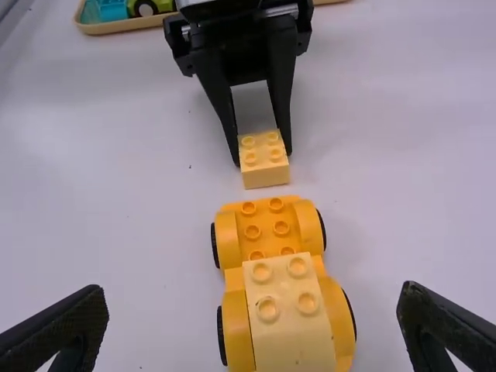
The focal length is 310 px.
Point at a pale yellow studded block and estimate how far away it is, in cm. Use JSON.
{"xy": [264, 162], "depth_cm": 20.5}
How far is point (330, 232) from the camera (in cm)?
19.0
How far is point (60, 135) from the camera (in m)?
0.27
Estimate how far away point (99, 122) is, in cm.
27.3
